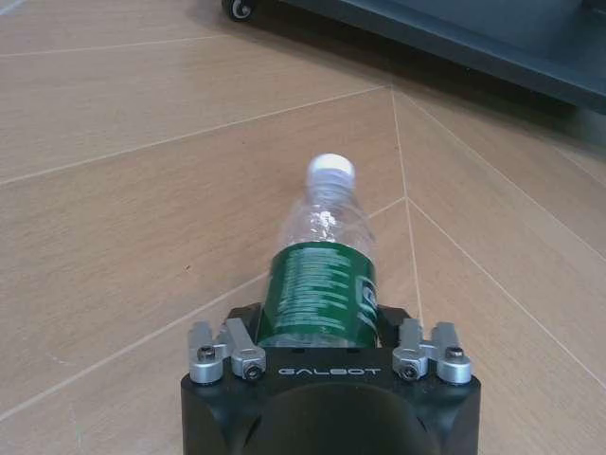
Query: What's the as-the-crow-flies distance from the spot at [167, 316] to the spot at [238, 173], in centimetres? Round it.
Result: About 13 cm
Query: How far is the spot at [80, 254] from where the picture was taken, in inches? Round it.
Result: About 9 in
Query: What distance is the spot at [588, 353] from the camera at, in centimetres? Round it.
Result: About 28 cm
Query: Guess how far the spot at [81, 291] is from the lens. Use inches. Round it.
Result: About 8 in
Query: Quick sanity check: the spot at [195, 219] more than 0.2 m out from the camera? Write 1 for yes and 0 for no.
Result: 1
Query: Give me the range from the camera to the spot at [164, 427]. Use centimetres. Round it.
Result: About 18 cm
